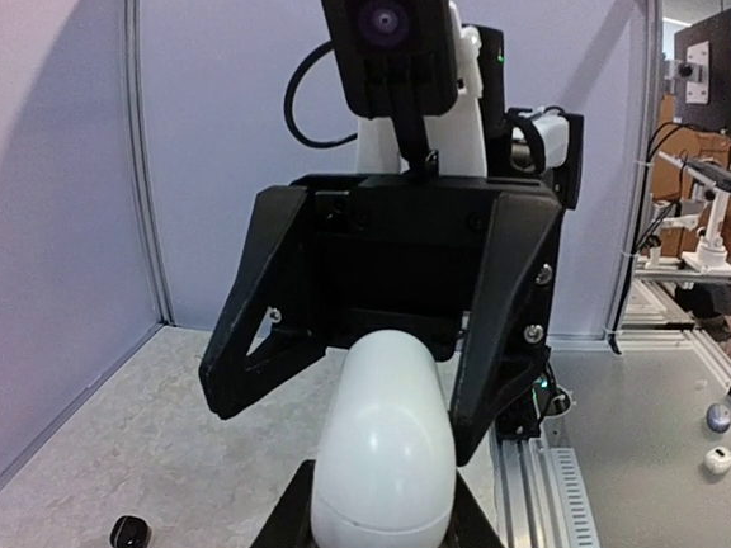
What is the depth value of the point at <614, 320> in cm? 81.2
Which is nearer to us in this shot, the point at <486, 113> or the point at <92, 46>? point at <486, 113>
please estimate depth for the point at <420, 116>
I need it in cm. 12.7
